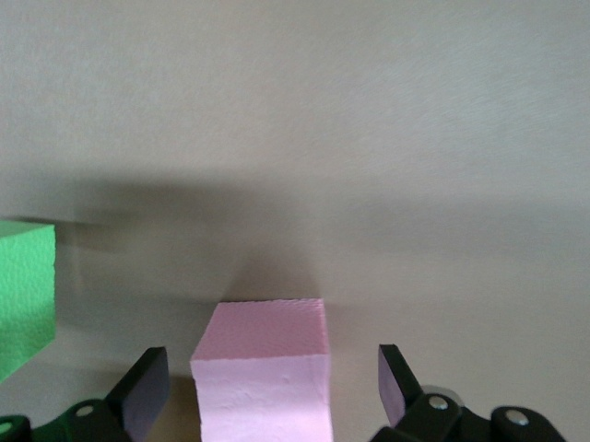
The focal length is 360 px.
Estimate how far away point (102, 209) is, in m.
0.196
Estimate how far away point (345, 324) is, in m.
0.210
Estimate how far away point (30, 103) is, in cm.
18.5
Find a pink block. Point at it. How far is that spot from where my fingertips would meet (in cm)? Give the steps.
Where the fingertips would meet: pixel (273, 352), depth ≈ 16.4 cm
Pink block: pixel (265, 336), depth ≈ 16.5 cm
Forward = object depth - fingertip depth = 16.5 - 16.4 = 0.1 cm
Right of the fingertips ≈ -0.4 cm
Down from the fingertips ≈ -0.7 cm
Distance = √(forward² + right² + down²) = √(0.1² + (-0.4)² + (-0.7)²) = 0.8 cm
